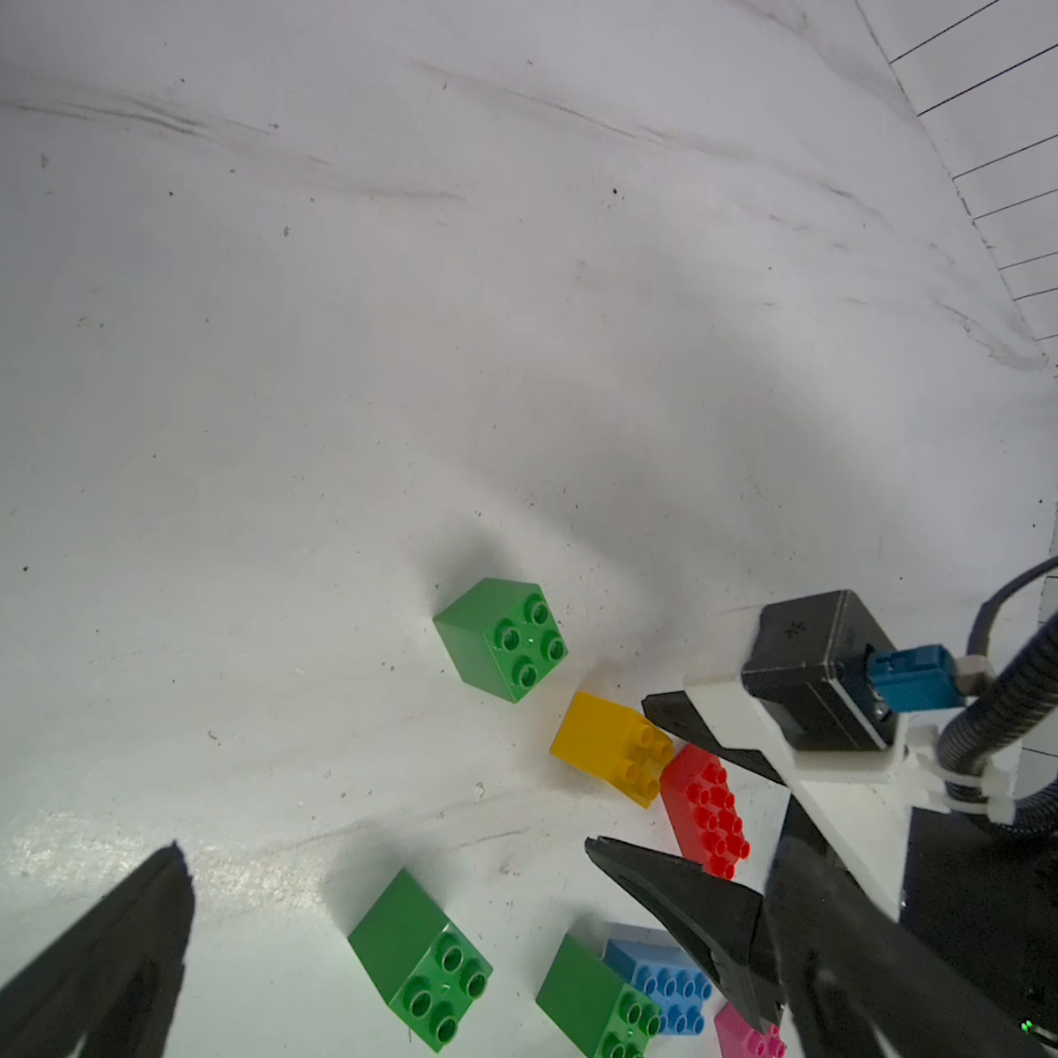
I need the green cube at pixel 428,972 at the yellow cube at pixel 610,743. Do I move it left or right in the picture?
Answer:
Right.
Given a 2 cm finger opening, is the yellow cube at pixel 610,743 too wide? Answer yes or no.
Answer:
Yes.
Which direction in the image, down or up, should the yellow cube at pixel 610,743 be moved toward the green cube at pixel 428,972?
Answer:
Down.
